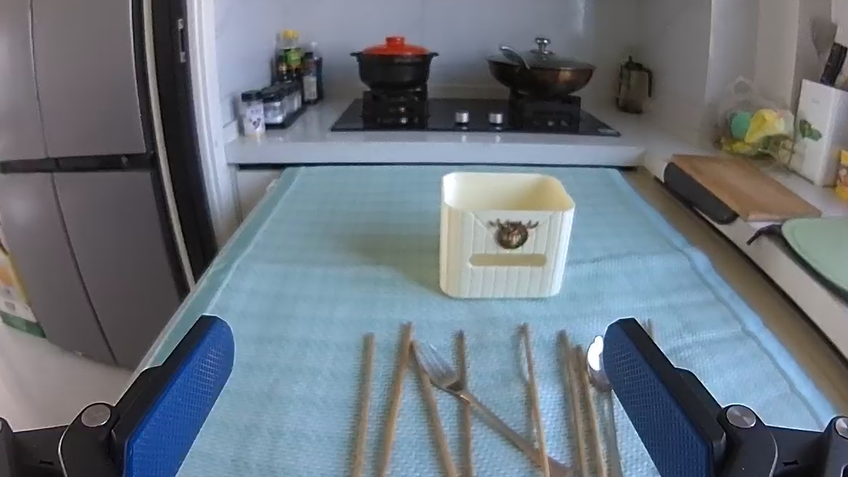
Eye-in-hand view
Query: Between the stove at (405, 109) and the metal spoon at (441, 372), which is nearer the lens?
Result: metal spoon
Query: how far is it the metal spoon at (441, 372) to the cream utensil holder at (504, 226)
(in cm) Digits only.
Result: 18.0
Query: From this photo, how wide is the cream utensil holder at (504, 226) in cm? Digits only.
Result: 15.7
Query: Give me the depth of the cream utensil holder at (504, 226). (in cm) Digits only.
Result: 50.3
